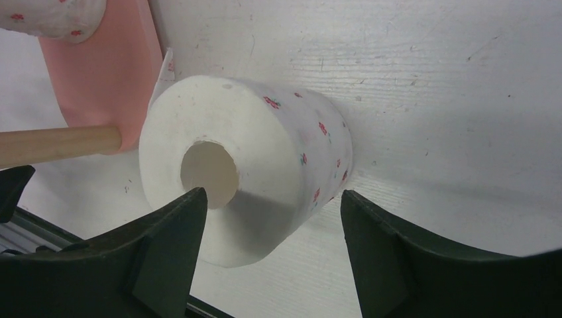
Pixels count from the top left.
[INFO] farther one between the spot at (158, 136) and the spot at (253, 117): The spot at (158, 136)
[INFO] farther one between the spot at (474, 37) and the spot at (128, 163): The spot at (128, 163)
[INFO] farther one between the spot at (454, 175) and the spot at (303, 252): The spot at (303, 252)
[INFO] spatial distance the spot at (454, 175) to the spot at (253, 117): 16 centimetres
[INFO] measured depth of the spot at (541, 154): 18 centimetres
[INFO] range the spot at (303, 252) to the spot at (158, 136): 17 centimetres
